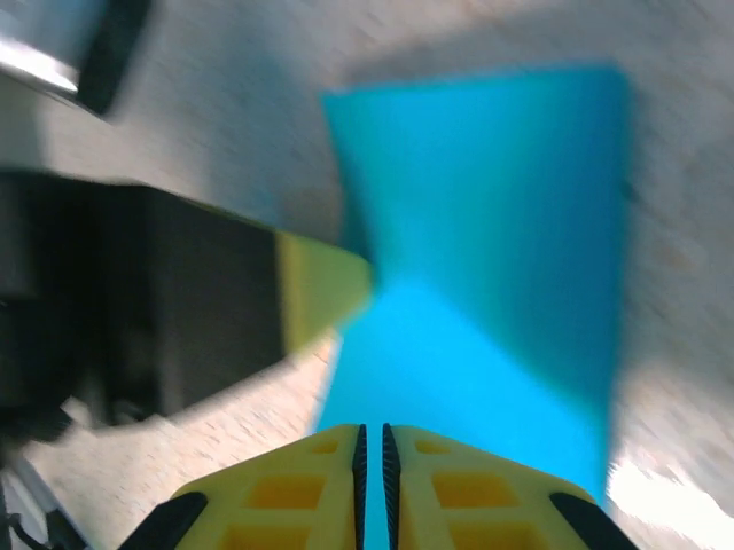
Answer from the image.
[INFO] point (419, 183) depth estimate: 0.135 meters.
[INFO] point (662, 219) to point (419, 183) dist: 0.064 meters.
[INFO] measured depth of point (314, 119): 0.157 meters.
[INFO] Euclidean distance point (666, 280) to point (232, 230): 0.102 meters.
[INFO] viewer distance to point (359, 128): 0.146 meters.
